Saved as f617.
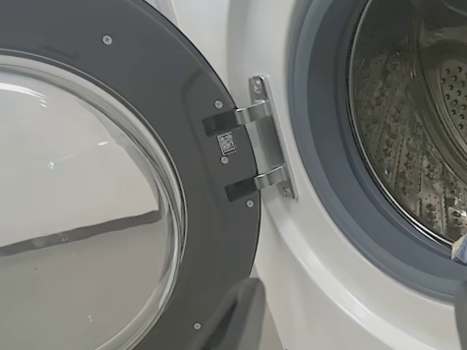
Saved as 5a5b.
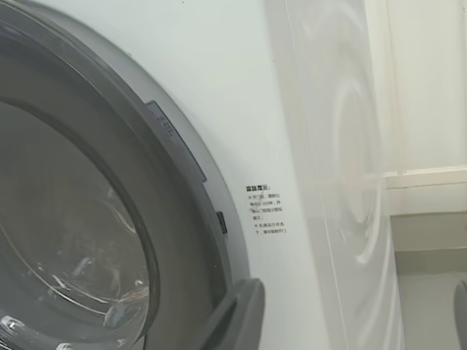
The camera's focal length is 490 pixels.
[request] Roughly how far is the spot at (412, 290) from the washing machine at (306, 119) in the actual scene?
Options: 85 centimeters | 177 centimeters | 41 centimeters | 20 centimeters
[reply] 85 centimeters
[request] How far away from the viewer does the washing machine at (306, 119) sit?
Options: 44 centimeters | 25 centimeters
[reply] 44 centimeters
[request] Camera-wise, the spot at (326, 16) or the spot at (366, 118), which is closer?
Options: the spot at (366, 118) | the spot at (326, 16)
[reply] the spot at (326, 16)
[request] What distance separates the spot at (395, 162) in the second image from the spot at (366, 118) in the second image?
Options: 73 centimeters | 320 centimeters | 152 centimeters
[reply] 73 centimeters
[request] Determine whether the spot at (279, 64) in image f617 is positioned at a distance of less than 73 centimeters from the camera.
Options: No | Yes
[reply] Yes
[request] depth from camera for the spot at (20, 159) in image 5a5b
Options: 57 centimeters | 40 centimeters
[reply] 57 centimeters
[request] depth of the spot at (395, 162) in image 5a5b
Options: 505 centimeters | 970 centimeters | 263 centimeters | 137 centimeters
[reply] 137 centimeters
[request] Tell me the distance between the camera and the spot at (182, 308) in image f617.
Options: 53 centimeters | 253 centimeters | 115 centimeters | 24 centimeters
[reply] 53 centimeters
